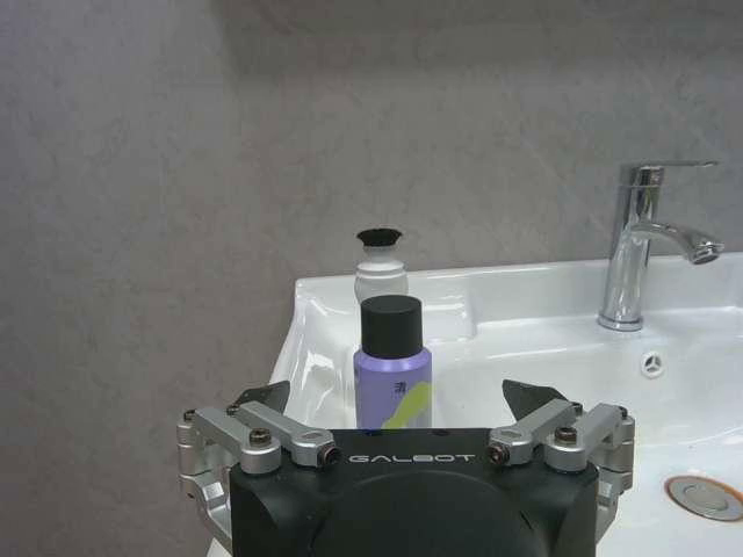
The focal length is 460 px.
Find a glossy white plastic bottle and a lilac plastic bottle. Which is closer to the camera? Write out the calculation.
Glossy white plastic bottle: at (380, 277), depth ≈ 35.1 cm
Lilac plastic bottle: at (394, 389), depth ≈ 24.1 cm
Compare the depths: 24.1 < 35.1
Closer to the camera: lilac plastic bottle
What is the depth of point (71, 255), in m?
0.55
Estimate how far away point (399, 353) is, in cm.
24.4
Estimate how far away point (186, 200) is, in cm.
54.7
